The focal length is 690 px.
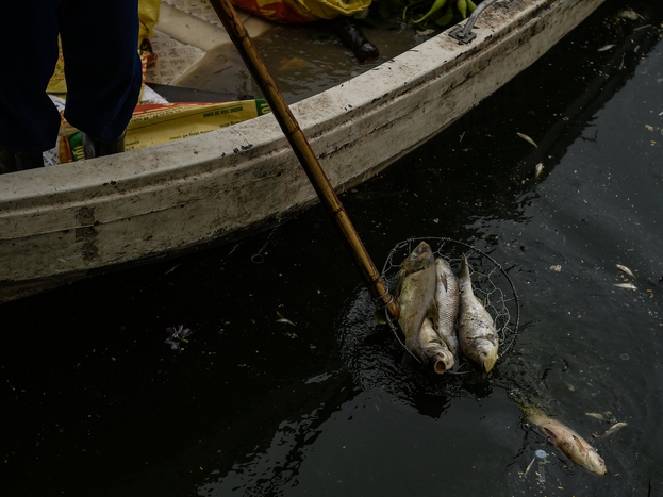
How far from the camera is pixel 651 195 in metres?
4.52

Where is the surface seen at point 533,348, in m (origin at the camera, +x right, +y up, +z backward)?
(1.08, -0.54, -3.67)

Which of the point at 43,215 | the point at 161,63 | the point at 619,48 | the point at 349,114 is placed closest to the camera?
the point at 43,215

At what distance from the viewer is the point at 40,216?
3087 millimetres

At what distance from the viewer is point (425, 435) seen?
332cm

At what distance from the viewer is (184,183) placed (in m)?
3.36

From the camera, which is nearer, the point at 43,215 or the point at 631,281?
the point at 43,215

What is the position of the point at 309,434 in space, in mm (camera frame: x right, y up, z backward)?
(-109, -907, -3342)

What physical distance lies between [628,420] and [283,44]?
3.19m

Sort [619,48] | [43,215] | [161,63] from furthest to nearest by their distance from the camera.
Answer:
[619,48] → [161,63] → [43,215]

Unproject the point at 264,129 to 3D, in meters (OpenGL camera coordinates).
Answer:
(-0.35, 0.62, -3.56)

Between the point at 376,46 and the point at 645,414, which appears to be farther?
the point at 376,46

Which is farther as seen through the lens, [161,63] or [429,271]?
[161,63]

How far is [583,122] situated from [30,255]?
12.6 ft

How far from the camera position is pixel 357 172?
421cm

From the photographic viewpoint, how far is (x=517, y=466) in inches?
128

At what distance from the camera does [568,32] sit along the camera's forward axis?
5519 mm

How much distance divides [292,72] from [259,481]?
2.63 metres

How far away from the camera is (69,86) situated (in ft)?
10.1

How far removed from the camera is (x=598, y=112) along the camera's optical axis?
16.8ft

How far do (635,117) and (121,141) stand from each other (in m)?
3.74

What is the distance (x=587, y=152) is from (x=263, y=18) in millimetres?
2493

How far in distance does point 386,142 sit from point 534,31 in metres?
1.49
